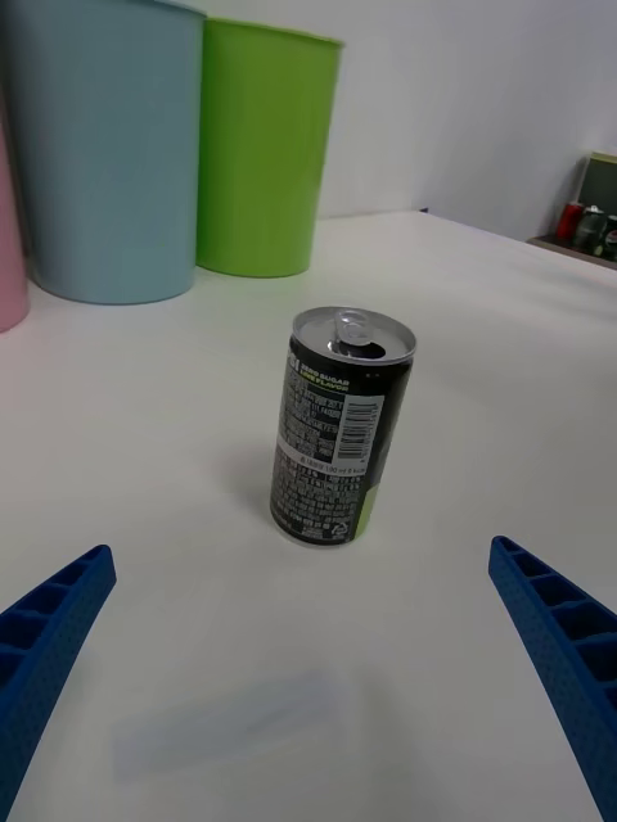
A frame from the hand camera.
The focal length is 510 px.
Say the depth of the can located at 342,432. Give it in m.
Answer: About 0.205 m.
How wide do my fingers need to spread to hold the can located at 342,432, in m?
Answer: The can located at 342,432: about 0.049 m.
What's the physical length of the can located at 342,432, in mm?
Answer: My estimate is 111 mm.
